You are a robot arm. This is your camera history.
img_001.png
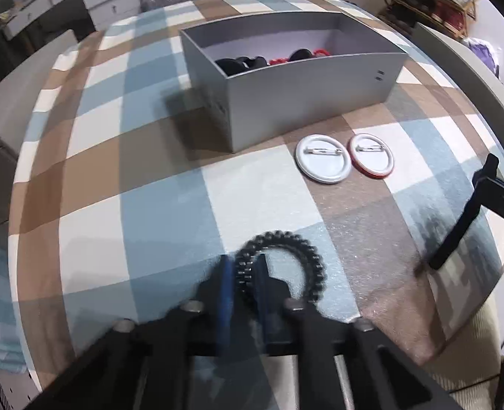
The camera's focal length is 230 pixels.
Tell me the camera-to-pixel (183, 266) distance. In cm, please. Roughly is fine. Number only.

13

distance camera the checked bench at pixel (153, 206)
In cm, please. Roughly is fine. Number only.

14

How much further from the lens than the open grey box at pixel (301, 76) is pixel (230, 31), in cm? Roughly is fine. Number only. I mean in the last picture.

3

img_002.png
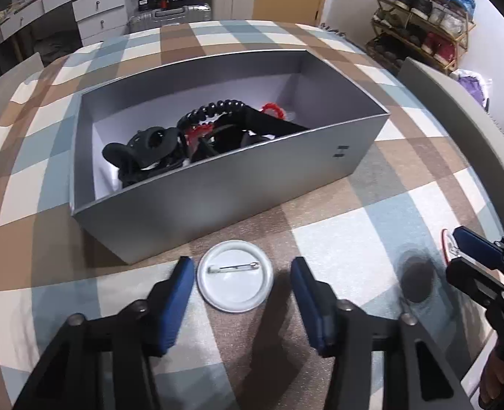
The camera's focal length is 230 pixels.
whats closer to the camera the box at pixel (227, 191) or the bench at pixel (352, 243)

box

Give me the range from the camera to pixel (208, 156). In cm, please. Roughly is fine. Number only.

11

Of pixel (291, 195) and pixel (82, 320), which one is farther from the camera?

pixel (291, 195)

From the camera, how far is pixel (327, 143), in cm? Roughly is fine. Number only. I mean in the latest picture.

11

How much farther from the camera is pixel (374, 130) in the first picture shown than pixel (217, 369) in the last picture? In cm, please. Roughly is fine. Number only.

8

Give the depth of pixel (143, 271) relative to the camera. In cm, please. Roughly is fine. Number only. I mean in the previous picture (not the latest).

12

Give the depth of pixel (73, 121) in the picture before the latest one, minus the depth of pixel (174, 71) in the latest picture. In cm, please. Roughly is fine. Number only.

5

